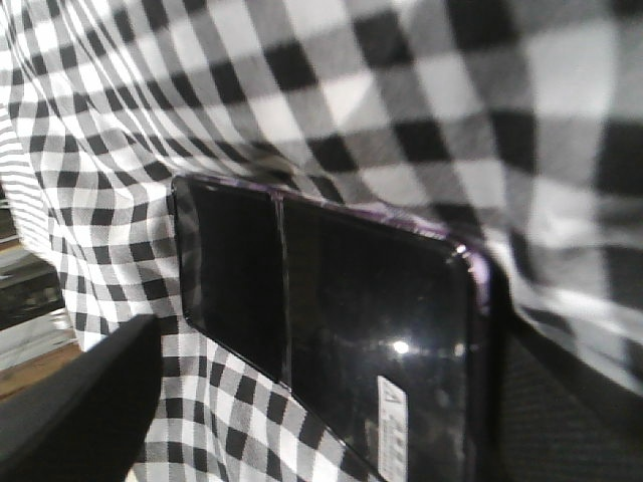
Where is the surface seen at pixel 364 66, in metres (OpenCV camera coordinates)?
(0.006, -0.025, 0.078)

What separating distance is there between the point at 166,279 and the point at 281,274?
0.337ft

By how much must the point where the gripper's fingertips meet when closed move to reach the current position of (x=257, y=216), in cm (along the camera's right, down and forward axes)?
(-2.1, -3.3, 4.1)

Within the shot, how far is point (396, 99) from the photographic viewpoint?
0.078m

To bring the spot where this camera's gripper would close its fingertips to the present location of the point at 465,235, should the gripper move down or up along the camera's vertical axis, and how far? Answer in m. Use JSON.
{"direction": "up", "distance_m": 0.028}

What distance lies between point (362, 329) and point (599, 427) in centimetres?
6.7

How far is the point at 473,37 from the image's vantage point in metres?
0.063

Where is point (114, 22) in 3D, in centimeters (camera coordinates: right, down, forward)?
(-5.6, -5.4, 13.3)

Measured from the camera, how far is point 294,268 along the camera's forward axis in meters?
0.151

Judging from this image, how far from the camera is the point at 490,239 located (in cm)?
9.1

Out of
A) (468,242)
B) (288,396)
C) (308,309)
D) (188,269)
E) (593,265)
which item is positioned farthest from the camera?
(188,269)

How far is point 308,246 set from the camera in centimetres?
14.2

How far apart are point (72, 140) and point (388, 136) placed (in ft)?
0.720

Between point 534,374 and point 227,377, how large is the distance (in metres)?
0.154

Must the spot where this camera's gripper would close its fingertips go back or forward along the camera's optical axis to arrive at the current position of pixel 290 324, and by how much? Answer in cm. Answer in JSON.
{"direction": "forward", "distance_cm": 4.1}

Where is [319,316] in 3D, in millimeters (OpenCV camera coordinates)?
(-1, 27, 146)

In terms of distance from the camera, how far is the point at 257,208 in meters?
0.160

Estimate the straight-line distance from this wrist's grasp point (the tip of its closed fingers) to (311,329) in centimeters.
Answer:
3.1

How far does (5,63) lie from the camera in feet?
0.906

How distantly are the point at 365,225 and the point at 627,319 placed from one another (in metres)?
0.061

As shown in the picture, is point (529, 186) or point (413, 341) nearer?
point (529, 186)

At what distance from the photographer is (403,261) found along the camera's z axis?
4.39 inches

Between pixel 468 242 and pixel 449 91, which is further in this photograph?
pixel 468 242

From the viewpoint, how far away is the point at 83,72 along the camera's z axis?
0.188 meters

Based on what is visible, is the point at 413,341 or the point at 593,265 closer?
the point at 593,265

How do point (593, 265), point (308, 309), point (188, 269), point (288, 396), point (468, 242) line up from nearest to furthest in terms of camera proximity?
point (593, 265) → point (468, 242) → point (308, 309) → point (288, 396) → point (188, 269)
